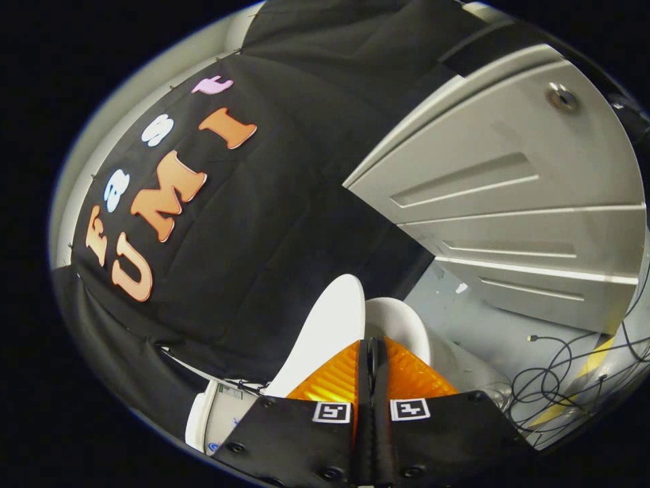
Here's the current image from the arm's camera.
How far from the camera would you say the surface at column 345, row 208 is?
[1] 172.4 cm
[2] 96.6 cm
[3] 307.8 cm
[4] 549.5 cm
2
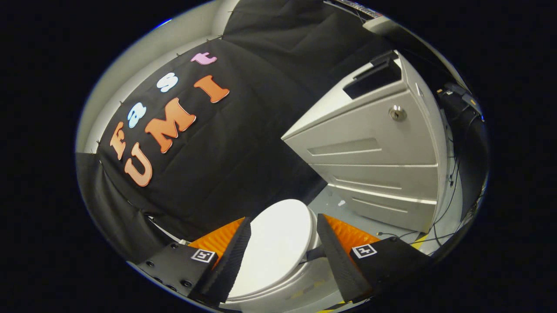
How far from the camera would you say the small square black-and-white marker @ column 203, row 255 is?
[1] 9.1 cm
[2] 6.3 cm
2
